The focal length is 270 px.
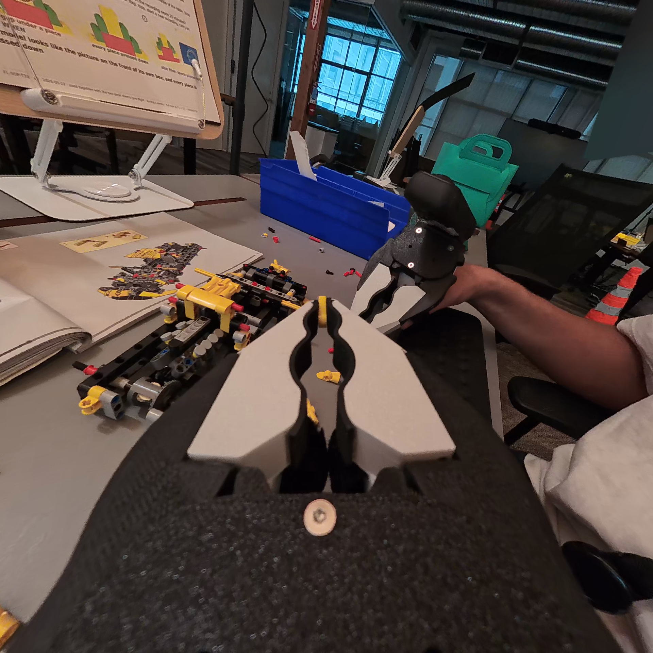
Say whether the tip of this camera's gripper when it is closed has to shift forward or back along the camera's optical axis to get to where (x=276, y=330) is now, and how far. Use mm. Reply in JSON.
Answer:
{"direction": "back", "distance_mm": 45}

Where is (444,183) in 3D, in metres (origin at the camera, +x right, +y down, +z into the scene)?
(0.092, -0.111, 0.213)

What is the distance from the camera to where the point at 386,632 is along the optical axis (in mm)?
38

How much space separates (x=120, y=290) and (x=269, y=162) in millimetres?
415

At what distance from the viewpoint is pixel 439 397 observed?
79 millimetres

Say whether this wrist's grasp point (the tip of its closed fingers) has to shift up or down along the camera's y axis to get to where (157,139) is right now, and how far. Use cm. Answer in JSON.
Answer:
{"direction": "up", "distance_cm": 29.2}

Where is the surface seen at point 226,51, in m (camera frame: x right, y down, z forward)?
(-1.380, -3.800, 3.786)

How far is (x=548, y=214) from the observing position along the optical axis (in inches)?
43.48

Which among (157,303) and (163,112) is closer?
(157,303)

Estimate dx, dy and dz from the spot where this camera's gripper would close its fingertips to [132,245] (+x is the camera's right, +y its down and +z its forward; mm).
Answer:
(-250, -91, 201)

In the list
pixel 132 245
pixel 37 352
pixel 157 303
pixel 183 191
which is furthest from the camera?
pixel 183 191

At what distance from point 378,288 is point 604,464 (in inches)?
9.25

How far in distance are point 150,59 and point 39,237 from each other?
0.279 metres

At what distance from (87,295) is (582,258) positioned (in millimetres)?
1301

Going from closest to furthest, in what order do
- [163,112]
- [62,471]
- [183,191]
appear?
[62,471], [163,112], [183,191]

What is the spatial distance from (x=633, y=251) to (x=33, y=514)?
4.953m

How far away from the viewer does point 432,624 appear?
0.039m

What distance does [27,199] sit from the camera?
0.372m

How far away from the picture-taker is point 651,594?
152mm

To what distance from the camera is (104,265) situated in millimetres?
303

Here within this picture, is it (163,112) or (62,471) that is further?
(163,112)

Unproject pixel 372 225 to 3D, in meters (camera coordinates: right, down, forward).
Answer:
(0.084, -0.182, 0.495)

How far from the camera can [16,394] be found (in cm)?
17.9

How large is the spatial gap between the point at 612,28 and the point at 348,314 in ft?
20.395

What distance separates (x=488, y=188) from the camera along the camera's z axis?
114.9cm

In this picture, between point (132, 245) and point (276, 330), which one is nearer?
point (276, 330)

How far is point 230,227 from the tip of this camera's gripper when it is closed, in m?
0.409
